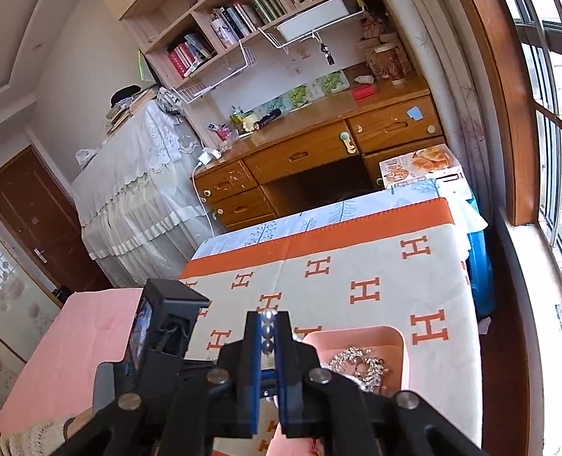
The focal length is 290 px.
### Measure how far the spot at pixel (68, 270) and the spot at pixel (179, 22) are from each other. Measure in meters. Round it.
2.99 m.

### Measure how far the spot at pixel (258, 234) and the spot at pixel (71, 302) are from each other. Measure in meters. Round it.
1.79 m.

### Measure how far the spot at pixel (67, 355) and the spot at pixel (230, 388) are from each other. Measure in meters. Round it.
1.53 m.

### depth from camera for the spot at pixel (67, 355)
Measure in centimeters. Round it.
102 cm.

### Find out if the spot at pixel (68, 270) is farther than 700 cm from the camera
No.

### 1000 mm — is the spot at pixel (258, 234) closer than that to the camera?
Yes.

